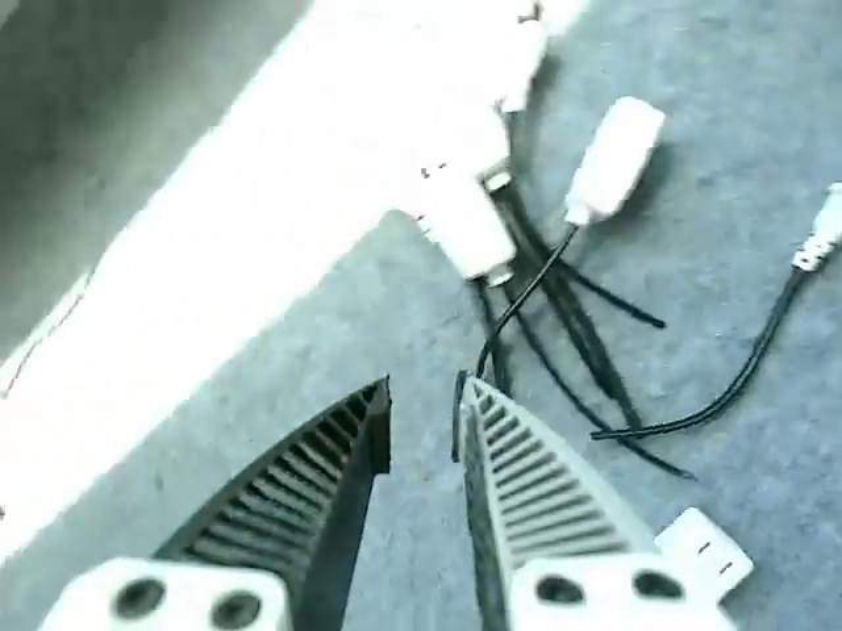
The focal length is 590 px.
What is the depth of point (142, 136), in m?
0.313
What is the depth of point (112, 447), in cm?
32.4
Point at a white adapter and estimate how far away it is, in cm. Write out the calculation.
Location: (617, 158)
Opposite edges: (580, 225), (645, 102)
Apparent size = sqrt((645 - 580)^2 + (225 - 102)^2) = 139 px
True size: about 5.5 cm
Depth = focal length * true size / apparent size = 590 * 5.5 / 139 = 23.3 cm
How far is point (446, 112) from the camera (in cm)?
26.8
